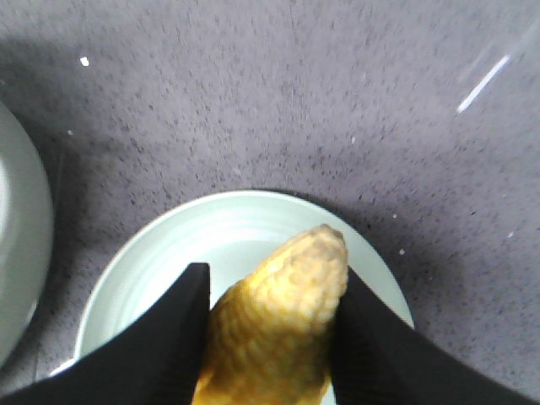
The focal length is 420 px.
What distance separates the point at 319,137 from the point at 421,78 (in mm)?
91

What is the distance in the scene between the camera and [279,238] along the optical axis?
10.58 inches

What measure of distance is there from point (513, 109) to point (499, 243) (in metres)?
0.100

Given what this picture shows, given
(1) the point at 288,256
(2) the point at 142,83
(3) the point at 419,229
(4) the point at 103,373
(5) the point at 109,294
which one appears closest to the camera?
(4) the point at 103,373

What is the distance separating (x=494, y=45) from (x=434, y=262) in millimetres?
173

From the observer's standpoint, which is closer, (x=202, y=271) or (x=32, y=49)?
(x=202, y=271)

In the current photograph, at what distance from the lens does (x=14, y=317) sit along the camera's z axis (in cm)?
23.9

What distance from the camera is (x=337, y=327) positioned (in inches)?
4.05

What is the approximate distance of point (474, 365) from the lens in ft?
0.884

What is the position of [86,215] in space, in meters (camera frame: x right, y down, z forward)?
(-0.125, 0.017, 0.289)

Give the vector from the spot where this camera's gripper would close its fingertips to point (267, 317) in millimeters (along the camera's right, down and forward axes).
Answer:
(-1, -1, -24)

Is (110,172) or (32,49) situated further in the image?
(32,49)

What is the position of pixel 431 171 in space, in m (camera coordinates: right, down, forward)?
(0.114, -0.014, 0.296)

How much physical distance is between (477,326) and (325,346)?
21.9 centimetres

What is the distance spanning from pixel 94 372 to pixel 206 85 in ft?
0.881

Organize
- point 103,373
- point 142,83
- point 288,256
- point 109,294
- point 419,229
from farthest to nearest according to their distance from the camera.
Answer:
1. point 142,83
2. point 419,229
3. point 109,294
4. point 288,256
5. point 103,373

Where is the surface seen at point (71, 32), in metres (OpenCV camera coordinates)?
(-0.152, -0.122, 0.325)

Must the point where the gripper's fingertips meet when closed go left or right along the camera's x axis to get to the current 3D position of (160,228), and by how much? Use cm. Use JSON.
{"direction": "left", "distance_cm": 6.7}

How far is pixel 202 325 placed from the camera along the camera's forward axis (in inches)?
4.08

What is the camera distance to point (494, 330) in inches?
10.77

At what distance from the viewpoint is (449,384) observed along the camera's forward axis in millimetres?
65

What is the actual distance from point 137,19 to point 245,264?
0.208 meters

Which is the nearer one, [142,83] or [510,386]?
[510,386]

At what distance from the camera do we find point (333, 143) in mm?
299

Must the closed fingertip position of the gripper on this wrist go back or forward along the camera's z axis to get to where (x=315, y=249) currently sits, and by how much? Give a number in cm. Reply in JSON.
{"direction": "back", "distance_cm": 2.2}

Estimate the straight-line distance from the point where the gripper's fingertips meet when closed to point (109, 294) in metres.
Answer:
0.170

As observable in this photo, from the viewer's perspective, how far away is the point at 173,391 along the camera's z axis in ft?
0.248
